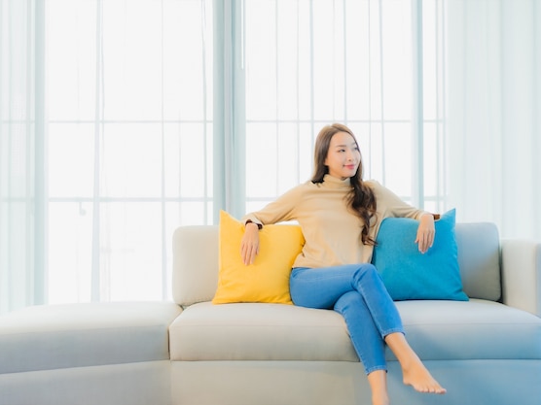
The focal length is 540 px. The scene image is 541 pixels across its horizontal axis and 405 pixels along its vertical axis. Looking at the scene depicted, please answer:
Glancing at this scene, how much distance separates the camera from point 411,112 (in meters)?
3.48

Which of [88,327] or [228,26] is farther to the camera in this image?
[228,26]

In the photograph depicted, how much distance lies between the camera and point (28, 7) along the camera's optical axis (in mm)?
3400

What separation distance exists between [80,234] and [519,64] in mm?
2963

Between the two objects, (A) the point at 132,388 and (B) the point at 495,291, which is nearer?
(A) the point at 132,388

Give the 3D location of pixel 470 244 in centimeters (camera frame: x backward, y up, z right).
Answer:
(-266, -20, 98)

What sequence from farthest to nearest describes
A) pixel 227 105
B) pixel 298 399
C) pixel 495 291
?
pixel 227 105 → pixel 495 291 → pixel 298 399

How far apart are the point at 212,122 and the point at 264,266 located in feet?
4.19

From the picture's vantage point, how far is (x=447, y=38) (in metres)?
3.45

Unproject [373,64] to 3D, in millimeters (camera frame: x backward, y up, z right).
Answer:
(-3456, 878, 652)

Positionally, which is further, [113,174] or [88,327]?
[113,174]

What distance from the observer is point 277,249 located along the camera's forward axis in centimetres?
256

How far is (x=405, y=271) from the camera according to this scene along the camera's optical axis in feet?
8.18

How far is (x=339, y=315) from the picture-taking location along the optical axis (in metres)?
2.22

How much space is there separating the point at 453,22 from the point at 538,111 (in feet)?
2.52

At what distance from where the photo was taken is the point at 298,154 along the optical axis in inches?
136

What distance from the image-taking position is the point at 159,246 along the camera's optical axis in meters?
3.44

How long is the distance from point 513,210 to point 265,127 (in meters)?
1.64

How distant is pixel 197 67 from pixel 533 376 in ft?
8.21

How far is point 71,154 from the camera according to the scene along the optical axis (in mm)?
3425

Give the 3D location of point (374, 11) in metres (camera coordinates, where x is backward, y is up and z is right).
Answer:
(-3.46, 1.22, 0.66)

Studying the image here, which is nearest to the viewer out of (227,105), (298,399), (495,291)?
(298,399)

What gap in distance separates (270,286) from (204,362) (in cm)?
49
